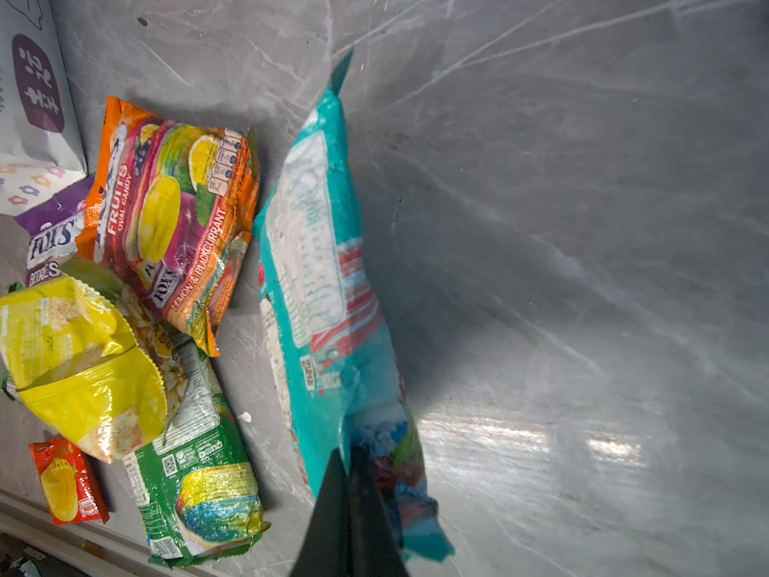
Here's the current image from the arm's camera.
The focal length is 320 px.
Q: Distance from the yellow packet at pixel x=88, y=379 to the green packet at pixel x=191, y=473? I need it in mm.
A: 91 mm.
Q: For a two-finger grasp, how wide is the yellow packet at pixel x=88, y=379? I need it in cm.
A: 7.9 cm.
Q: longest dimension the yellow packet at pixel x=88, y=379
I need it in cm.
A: 11.2 cm.
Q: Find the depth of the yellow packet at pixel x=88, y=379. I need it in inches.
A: 7.3 in.
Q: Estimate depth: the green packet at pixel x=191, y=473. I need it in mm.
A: 223 mm.
